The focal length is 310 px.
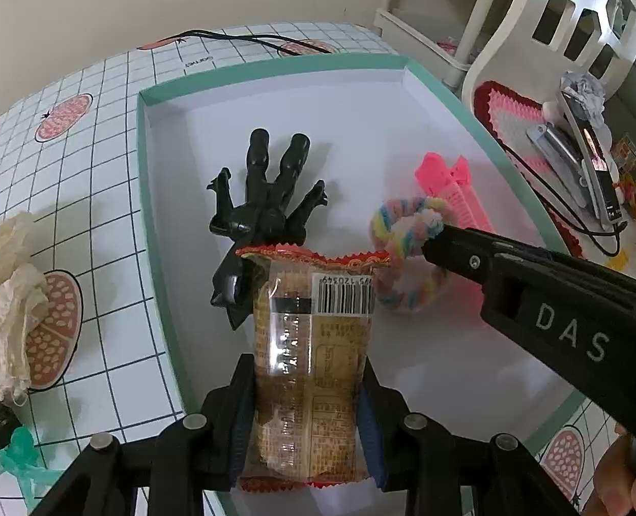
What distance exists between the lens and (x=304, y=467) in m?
0.094

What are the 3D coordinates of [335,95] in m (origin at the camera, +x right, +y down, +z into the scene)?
(0.015, -0.131, 0.228)

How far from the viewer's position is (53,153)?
179mm

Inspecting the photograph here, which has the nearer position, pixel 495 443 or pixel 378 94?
pixel 495 443

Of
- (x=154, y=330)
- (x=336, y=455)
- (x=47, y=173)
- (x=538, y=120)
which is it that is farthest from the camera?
(x=538, y=120)

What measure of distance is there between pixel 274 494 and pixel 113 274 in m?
0.137

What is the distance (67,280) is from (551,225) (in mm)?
303

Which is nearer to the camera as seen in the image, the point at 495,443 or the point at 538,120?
the point at 495,443

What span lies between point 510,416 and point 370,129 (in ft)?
0.688

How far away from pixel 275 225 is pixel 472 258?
0.083 meters

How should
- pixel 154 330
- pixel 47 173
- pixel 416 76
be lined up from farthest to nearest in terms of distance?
pixel 416 76 → pixel 47 173 → pixel 154 330

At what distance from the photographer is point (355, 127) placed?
0.213 metres

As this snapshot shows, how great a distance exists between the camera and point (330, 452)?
9.6 centimetres

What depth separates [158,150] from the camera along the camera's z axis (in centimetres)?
18.1

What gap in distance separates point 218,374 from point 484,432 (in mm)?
139

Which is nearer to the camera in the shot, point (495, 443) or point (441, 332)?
point (495, 443)

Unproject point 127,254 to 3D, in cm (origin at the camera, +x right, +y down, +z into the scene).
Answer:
(-10.4, -0.4, 14.9)

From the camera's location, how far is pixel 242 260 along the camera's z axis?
11.9 centimetres

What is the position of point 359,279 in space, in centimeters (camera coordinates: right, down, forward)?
(1.4, 0.7, 10.4)

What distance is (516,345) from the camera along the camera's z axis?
15.4 cm

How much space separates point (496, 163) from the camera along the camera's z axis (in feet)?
0.645

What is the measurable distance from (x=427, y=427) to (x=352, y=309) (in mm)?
46

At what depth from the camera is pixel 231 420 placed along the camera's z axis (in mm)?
77
